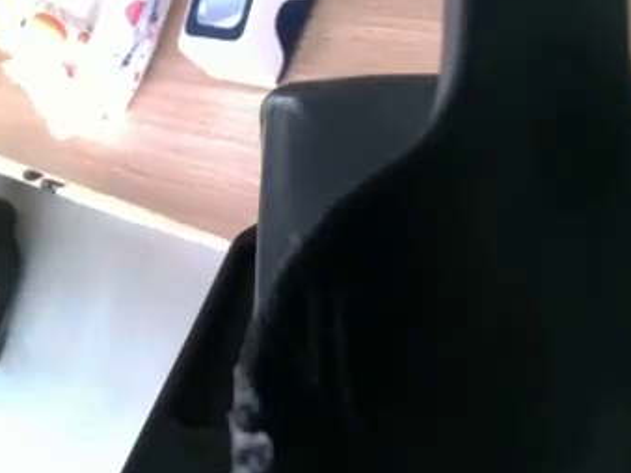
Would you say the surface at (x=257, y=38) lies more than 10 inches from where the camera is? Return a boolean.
true
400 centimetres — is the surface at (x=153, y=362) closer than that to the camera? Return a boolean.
true
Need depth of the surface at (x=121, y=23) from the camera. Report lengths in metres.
About 0.648 metres from the camera.
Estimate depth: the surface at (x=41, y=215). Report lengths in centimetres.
Around 219.0 centimetres.
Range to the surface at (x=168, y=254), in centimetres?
The camera is 172.9 centimetres from the surface at (x=168, y=254).
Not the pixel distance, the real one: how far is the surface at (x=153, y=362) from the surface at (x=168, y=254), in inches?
My estimate is 12.0 inches.
